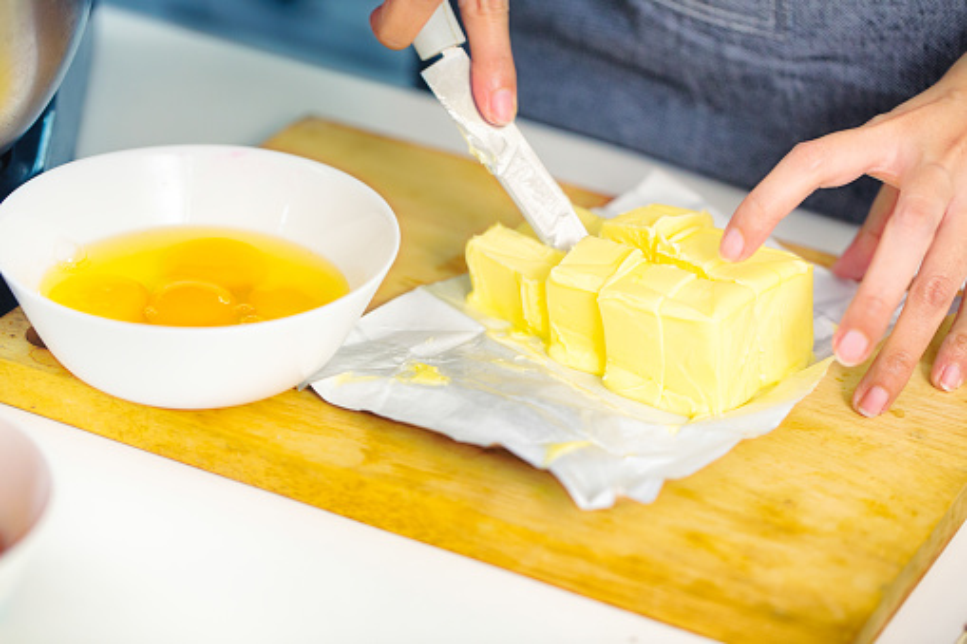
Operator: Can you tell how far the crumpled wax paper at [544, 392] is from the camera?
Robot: 578 mm
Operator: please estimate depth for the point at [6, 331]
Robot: 589 mm
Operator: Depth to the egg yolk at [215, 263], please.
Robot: 586 mm
